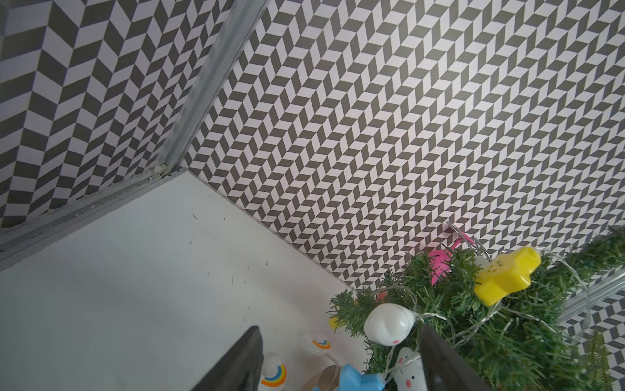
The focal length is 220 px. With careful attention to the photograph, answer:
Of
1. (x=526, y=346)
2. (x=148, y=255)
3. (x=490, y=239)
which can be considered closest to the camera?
(x=526, y=346)

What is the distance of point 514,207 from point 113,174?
0.88m

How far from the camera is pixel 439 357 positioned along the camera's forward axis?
0.07m

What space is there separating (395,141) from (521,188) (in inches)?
13.68

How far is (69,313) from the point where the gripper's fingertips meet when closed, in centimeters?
30.6

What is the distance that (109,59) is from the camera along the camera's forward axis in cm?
25.4

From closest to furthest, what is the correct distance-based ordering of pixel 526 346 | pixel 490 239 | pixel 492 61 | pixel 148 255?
pixel 526 346
pixel 148 255
pixel 492 61
pixel 490 239

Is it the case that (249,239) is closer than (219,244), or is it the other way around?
(219,244)

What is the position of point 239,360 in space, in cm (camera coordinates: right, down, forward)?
(-2.6, 4.9, 7.1)

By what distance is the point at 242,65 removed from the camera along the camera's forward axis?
423 millimetres

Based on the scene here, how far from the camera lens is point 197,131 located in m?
0.47

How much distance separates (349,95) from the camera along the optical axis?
44.8cm

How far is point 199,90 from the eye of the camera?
1.415 ft

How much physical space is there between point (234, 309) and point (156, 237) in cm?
16.9

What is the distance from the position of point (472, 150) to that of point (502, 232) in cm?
25.9

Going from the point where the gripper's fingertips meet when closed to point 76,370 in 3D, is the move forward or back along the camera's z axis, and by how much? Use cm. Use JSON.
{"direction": "forward", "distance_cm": 11.4}

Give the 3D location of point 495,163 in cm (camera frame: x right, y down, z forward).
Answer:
(41.5, -8.1, 51.7)

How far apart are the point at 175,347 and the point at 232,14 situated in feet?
1.63

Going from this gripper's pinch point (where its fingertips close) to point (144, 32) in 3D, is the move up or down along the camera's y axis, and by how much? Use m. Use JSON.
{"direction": "up", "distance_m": 0.246}

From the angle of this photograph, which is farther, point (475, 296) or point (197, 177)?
point (197, 177)

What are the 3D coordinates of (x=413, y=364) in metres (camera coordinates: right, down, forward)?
(0.086, 0.142, 0.202)

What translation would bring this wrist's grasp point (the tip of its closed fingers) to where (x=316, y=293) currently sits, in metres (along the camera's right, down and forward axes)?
(-0.009, 0.167, 0.449)

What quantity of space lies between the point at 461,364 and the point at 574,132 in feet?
2.29

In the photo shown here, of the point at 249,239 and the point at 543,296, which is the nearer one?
the point at 543,296

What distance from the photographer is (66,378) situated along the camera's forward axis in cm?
20.2

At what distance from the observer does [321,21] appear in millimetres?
398

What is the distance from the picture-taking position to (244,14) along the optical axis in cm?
39.0
